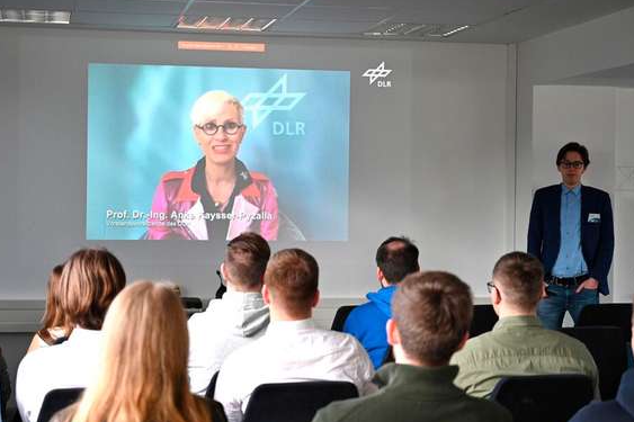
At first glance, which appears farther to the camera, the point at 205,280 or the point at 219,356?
the point at 205,280

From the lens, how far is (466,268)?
8819 mm

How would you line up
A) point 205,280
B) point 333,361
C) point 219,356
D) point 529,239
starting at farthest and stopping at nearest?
point 205,280
point 529,239
point 219,356
point 333,361

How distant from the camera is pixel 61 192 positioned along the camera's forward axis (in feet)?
26.4

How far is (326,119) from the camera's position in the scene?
8458 millimetres

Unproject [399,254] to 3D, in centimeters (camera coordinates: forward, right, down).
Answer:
(449, 37, 20)

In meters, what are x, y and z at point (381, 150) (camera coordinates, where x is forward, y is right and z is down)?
(8.60, 0.56, -0.53)

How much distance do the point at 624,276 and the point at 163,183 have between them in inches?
158

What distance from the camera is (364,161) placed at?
28.1 ft

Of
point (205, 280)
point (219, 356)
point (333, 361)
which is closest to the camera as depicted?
point (333, 361)

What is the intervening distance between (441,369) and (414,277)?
8.5 inches

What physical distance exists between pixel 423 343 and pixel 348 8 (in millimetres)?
5306

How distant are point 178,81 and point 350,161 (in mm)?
1625

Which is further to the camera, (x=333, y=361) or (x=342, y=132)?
(x=342, y=132)

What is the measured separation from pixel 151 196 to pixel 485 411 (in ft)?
20.9

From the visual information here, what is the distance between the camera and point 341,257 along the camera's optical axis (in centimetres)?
854

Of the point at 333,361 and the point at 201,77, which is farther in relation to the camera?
the point at 201,77

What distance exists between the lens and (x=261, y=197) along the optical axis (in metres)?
8.39

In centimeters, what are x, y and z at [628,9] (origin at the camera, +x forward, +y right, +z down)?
(701, 221, -143)

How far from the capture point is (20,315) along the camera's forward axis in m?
7.95

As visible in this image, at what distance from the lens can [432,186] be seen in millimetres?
8758

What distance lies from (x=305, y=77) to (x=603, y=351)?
4673 mm

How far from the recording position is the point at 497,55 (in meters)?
8.84
